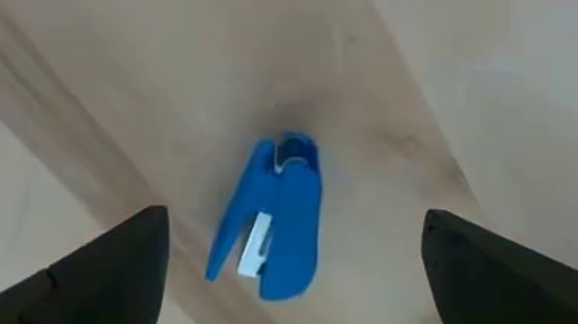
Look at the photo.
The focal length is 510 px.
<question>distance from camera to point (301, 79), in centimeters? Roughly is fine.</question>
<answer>Approximately 11 centimeters.</answer>
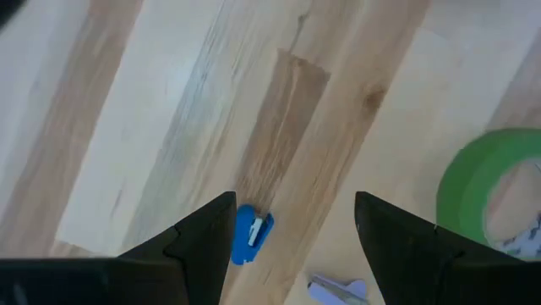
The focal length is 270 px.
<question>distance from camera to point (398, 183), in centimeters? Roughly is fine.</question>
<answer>Approximately 21 centimeters.</answer>
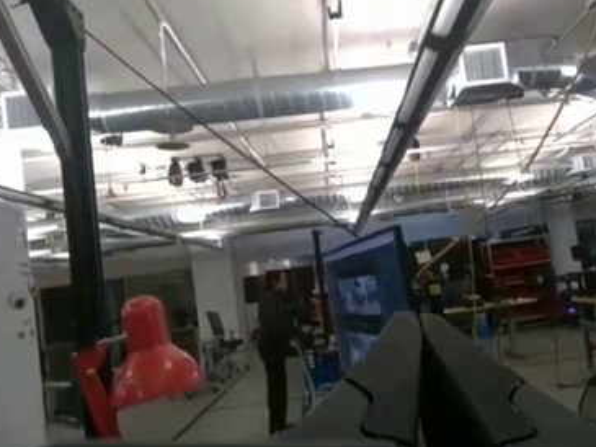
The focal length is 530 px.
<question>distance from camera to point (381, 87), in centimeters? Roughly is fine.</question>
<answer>Approximately 363 centimeters.</answer>
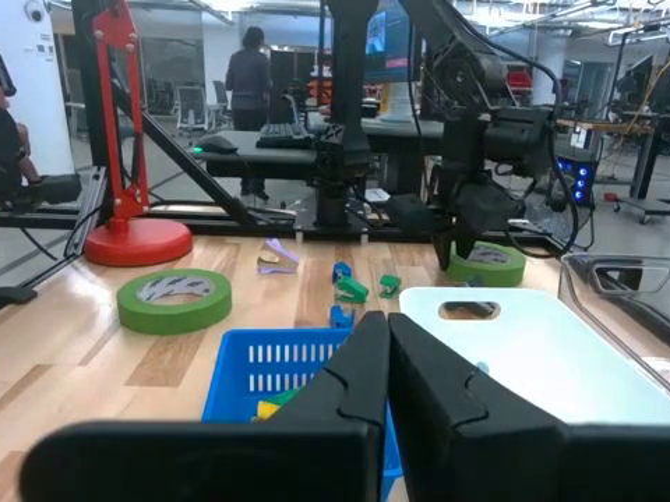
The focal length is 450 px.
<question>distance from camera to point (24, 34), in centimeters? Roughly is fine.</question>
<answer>Approximately 345 centimeters.</answer>
